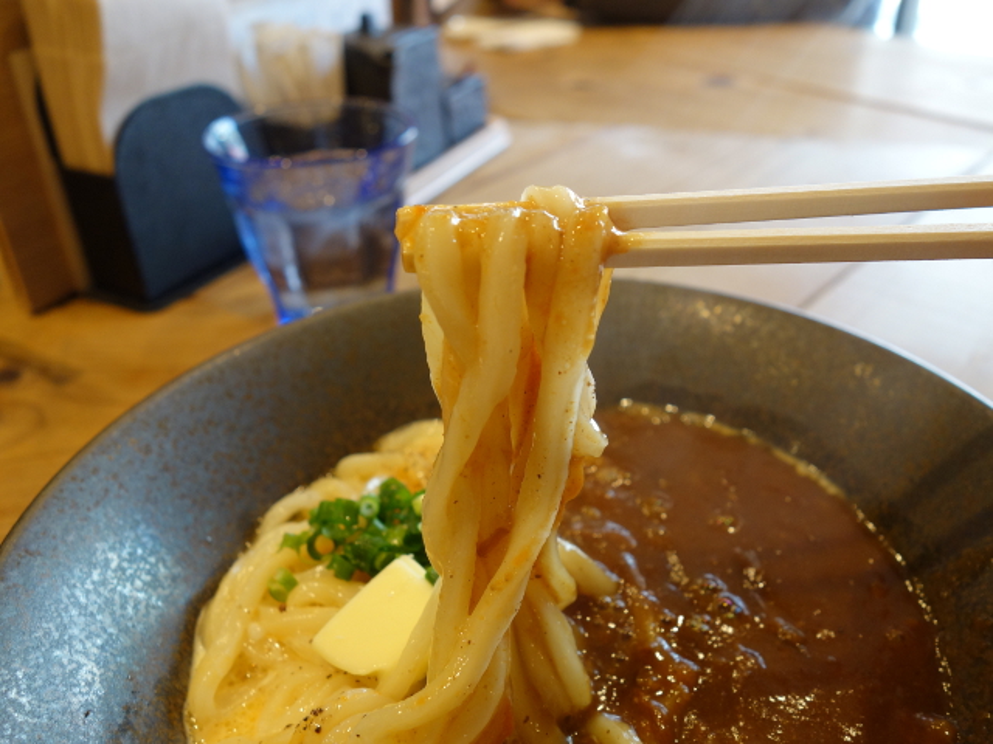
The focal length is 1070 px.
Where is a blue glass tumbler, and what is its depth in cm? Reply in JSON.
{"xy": [315, 197], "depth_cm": 36.1}
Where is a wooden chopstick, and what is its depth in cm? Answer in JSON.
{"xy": [795, 236], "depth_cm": 21.3}
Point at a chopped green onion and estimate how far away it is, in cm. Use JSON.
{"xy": [365, 530], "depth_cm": 27.8}
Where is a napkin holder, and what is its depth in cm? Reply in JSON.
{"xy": [155, 203], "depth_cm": 37.4}
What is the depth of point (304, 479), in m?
0.302
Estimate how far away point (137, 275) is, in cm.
38.6
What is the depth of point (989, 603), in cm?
24.6
